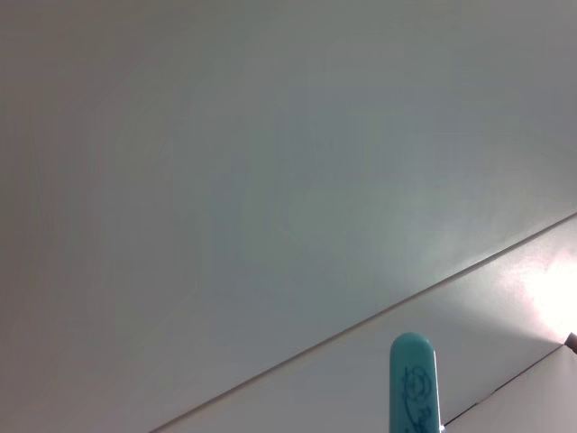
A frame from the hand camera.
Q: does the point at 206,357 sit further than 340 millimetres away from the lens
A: Yes
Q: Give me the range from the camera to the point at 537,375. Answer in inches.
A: 39.1 inches
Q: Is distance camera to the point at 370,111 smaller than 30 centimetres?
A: No
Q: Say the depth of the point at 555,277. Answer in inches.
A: 32.0 inches
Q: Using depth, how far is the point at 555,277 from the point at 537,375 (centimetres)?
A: 27.3 centimetres
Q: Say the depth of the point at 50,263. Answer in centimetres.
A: 31.9 centimetres
